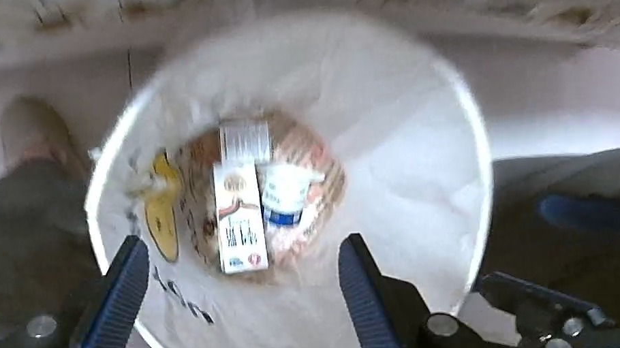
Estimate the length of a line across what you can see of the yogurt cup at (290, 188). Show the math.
Actual size ≈ 7.6 cm
Endpoints: (288, 162), (295, 227)
Size in the image = √((295 - 288)² + (227 - 162)²) = 65 px
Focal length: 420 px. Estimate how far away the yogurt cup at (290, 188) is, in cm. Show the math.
Depth = focal length × actual size / size in the image = 420 × 7.6 / 65 = 49.1 cm
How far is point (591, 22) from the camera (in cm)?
24.0
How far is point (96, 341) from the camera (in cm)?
7.2
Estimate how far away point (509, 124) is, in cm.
56.7
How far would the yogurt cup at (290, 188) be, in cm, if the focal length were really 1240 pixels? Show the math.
Depth = focal length × actual size / size in the image = 1240 × 7.6 / 65 = 145.0 cm
